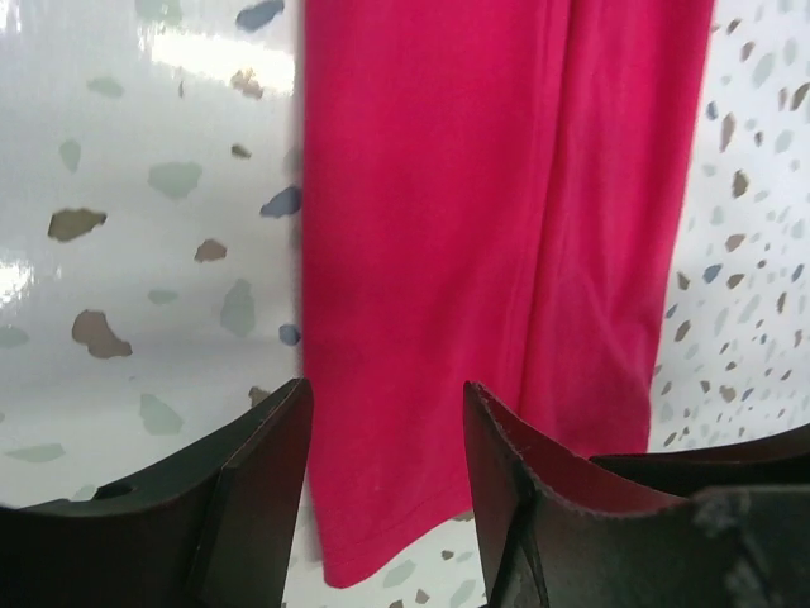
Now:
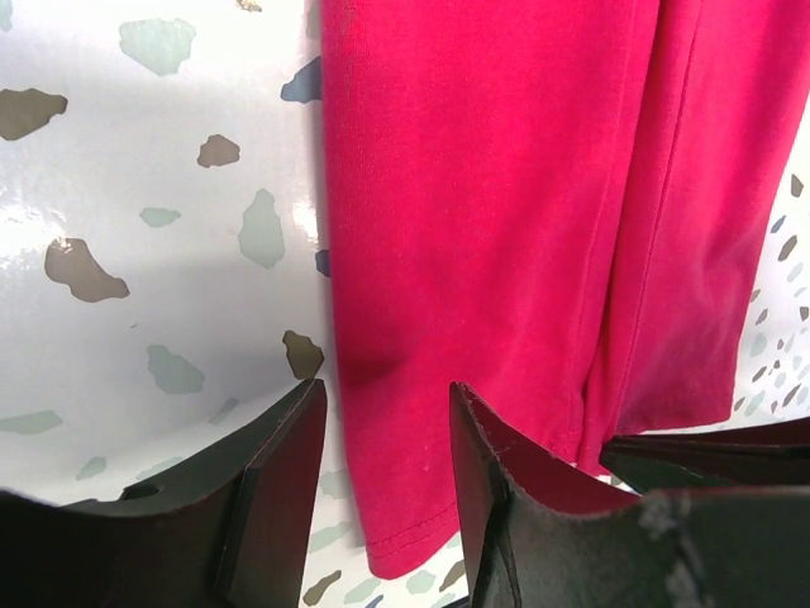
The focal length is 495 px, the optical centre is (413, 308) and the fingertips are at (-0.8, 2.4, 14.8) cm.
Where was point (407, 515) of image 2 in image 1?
[359, 530]
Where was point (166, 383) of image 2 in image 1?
[152, 425]
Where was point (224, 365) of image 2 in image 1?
[200, 413]
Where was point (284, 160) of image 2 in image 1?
[259, 257]
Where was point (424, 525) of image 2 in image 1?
[374, 539]
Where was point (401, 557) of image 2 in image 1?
[353, 568]
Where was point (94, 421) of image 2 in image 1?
[90, 453]
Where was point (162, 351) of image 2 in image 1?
[152, 399]
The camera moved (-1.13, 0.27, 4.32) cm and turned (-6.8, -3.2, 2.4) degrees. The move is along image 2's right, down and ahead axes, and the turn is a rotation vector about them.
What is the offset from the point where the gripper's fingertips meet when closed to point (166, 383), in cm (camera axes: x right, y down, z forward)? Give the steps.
In image 1: (152, 425)
Lens distortion: small
With the camera's turn undone = (152, 425) rotated by (6.8, 3.2, -2.4) degrees = (195, 372)
Disparity in x = 195 - 166 = 29 px
Pixels from centre = 195 - 413 = -218 px
Depth = (focal length * move right - pixels from centre * move ahead) / disparity = (495 * (-1.13) - (-218) * 4.32) / 29 = (-559.35 - (-941.76)) / 29 = 382.41 / 29 = 13.2 cm
Right of the camera = (x - centre x) * depth / focal length = (166 - 413) * 13.2 / 495 = -6.6 cm
Down from the camera = (y - centre y) * depth / focal length = (383 - 308) * 13.2 / 495 = 2.0 cm
From the fingertips = (right, down, depth) - fingertips = (-6.6, 2.0, 13.2) - (-0.8, 2.4, 14.8) = (-5.8, -0.4, -1.6) cm
Between the fingers? no
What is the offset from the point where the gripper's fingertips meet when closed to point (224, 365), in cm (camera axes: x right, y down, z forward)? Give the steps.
In image 1: (200, 413)
Lens distortion: small, but the parallax is too slight for a reliable depth
Depth: about 14.4 cm
Right of the camera = (x - centre x) * depth / focal length = (224 - 413) * 14.4 / 495 = -5.5 cm
Down from the camera = (y - centre y) * depth / focal length = (365 - 308) * 14.4 / 495 = 1.7 cm
From the fingertips = (right, down, depth) - fingertips = (-5.5, 1.7, 14.4) - (-0.8, 2.4, 14.8) = (-4.7, -0.7, -0.4) cm
Between the fingers? maybe
